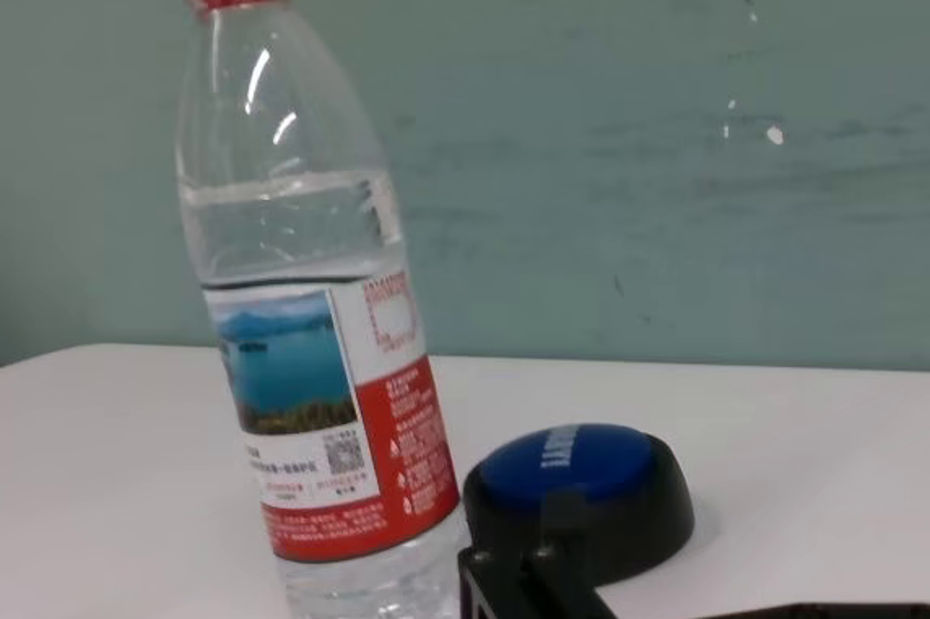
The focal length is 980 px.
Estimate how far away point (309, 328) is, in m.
0.28
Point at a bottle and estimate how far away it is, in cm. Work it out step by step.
Location: (286, 194)
Endpoints: (213, 321), (408, 278)
Size in pixels = √((408 − 213)² + (321 − 278)²) = 200 px
Actual size ≈ 5.9 cm
Depth = focal length × actual size / size in pixels = 980 × 5.9 / 200 = 28.9 cm
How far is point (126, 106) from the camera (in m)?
0.81
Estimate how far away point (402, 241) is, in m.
0.31
